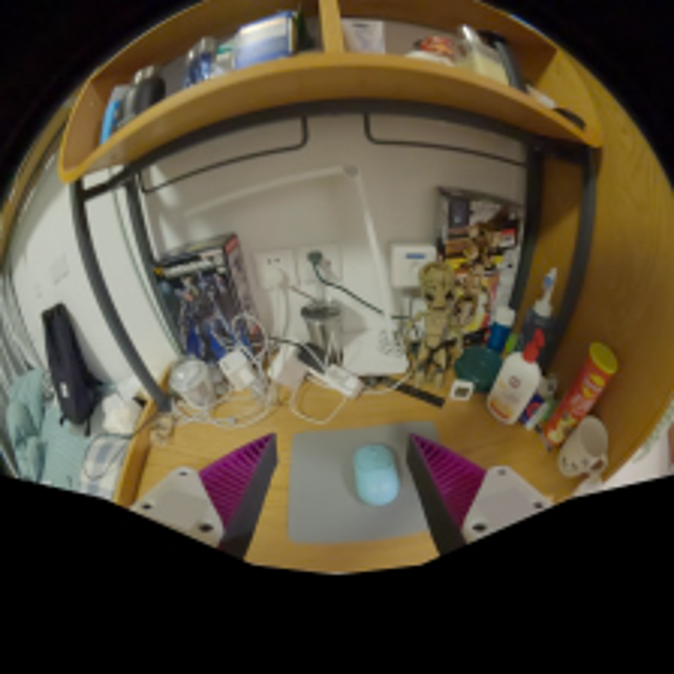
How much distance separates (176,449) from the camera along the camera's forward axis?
1.417ft

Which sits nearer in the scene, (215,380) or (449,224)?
(449,224)

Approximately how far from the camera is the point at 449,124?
0.349m

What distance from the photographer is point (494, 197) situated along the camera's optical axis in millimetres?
424

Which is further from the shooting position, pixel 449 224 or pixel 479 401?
pixel 479 401

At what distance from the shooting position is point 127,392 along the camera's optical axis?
0.604m

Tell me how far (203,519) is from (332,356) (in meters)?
0.509

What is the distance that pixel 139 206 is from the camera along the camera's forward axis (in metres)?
0.403

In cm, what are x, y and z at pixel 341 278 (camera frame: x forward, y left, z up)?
(56.8, -0.9, 12.7)

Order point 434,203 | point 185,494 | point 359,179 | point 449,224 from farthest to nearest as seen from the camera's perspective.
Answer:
point 434,203, point 449,224, point 359,179, point 185,494

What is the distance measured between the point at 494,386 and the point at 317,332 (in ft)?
1.223

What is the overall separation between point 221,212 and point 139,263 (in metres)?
0.262

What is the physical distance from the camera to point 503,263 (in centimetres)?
46.5

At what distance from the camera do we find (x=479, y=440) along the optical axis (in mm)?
404

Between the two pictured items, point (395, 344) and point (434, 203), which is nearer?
point (434, 203)

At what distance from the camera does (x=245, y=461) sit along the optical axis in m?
0.117

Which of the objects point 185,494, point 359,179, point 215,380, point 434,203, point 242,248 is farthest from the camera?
point 215,380

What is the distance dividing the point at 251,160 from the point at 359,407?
530 mm

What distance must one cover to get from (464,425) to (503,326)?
0.243 metres

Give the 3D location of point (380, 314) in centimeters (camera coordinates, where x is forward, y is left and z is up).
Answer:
(62.6, -10.3, 5.2)

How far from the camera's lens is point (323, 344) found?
56.1 cm

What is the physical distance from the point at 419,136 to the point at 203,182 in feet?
1.445

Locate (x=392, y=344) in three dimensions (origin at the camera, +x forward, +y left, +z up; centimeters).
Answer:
(56.9, -12.1, -1.8)
